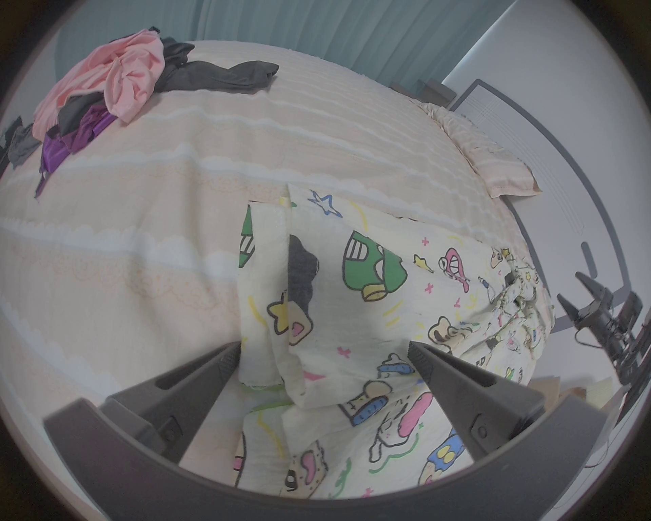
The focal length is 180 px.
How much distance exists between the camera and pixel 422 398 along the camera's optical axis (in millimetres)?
76

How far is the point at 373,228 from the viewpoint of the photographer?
0.129 meters

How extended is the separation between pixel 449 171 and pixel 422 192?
0.213m

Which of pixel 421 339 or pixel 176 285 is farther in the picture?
pixel 421 339

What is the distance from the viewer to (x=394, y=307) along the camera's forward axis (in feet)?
0.358

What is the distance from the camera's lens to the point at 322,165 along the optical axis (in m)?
0.149

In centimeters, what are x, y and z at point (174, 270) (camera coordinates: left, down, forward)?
(8.0, 0.5, 7.6)

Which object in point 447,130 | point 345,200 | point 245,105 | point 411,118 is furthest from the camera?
point 447,130

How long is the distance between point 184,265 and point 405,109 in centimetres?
79.9

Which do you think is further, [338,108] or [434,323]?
[338,108]

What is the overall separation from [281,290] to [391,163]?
21.1 cm

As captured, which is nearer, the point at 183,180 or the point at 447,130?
the point at 183,180

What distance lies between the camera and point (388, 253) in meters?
0.121

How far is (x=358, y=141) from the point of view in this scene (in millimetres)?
197

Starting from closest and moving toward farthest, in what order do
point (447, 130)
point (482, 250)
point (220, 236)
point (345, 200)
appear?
point (220, 236), point (345, 200), point (482, 250), point (447, 130)

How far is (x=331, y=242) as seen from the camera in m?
0.106

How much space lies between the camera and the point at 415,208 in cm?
17.9

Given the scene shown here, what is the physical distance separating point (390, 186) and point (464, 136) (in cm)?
77.4

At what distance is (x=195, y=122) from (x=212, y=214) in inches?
4.86

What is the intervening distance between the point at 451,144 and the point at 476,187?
0.992ft

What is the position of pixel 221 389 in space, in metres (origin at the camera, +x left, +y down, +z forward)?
(0.046, 0.058, 0.061)

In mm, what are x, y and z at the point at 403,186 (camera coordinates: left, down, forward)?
(-93, -88, 188)

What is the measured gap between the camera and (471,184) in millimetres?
363
